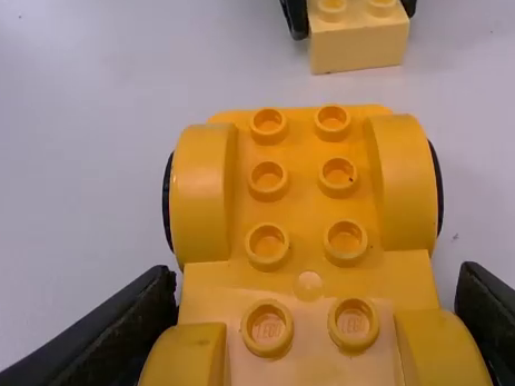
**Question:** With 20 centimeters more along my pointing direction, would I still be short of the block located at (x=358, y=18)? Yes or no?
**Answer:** No.

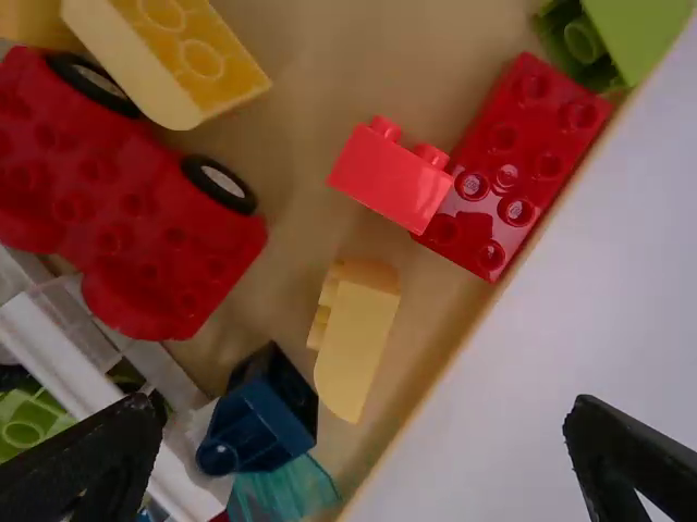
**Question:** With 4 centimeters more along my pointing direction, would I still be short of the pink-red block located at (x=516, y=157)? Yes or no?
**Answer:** Yes.

